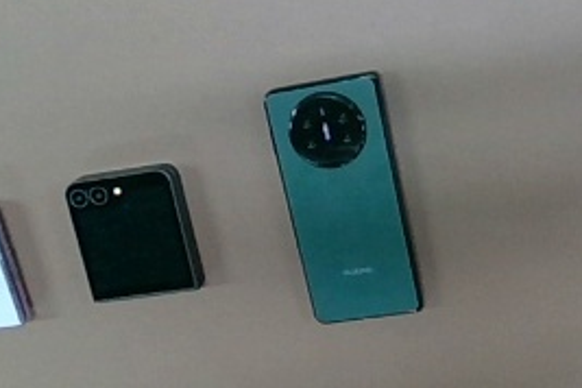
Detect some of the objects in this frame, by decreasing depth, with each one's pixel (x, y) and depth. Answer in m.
1. black folded flip phone: [134, 229]; 0.537 m
2. green smartphone: [332, 140]; 0.510 m

